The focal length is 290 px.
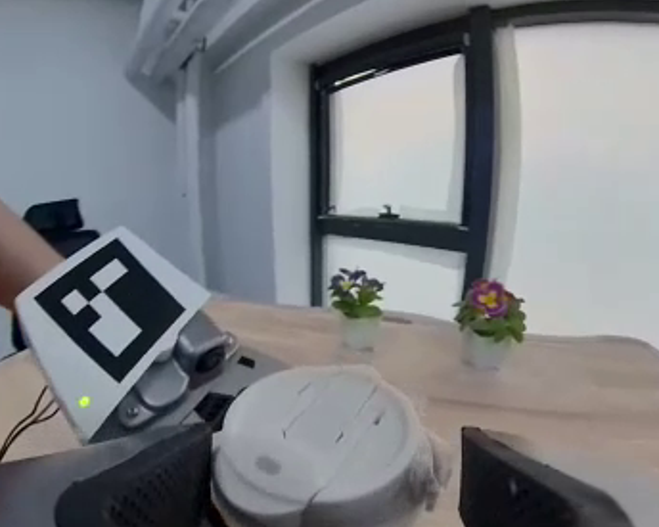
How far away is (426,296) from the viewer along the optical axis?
1.285m

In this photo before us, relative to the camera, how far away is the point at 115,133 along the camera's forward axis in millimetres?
1656

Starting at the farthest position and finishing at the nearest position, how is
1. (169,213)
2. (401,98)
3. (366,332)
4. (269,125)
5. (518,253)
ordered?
(169,213) > (269,125) > (401,98) > (518,253) > (366,332)

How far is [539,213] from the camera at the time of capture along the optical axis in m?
0.937

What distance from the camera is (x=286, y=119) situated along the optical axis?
1444 millimetres

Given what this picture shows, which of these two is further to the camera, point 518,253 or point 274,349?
point 518,253

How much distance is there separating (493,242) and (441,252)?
0.224 metres

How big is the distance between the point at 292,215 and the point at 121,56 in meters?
1.753

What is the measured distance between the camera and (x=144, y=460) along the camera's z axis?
5.0cm

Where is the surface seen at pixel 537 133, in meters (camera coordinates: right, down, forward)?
(0.754, -0.490, 0.890)

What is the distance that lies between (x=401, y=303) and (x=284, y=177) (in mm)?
890

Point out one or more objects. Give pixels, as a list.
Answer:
- lid (322, 447)

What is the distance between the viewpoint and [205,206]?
1889 millimetres

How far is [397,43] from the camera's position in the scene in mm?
1132

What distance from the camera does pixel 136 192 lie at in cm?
181.9

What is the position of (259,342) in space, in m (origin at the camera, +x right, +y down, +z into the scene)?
(-0.144, 0.160, 0.567)

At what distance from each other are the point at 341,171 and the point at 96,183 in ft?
5.358

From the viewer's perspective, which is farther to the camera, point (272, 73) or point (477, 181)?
point (272, 73)
